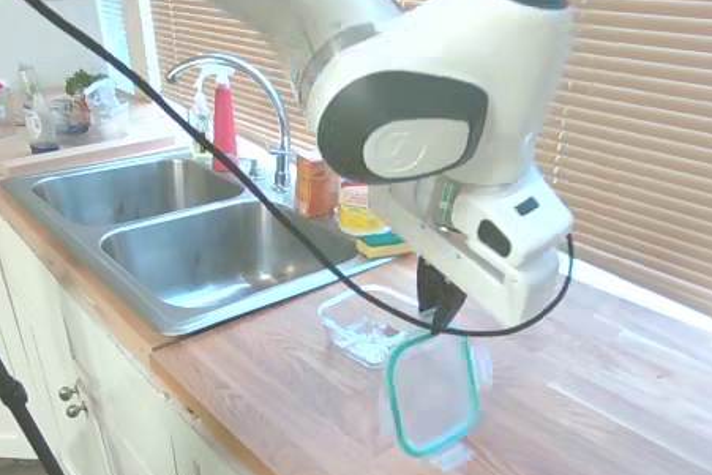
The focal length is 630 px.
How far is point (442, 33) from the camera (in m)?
0.369
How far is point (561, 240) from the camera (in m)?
0.462
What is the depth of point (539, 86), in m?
0.395
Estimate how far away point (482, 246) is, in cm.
48.5
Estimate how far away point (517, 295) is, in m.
0.494
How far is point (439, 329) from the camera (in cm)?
62.8
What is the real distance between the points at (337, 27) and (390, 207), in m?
0.205
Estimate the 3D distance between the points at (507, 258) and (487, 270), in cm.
4.8
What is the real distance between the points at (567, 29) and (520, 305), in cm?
20.2
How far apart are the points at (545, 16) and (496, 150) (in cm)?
9.0
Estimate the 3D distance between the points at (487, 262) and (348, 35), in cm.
21.3
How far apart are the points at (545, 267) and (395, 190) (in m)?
0.158
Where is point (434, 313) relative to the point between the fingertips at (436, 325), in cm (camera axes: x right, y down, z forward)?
-0.6, -1.3, -2.9
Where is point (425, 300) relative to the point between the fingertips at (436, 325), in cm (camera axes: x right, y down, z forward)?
-1.5, -2.5, -2.6
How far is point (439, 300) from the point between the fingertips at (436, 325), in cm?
5.2
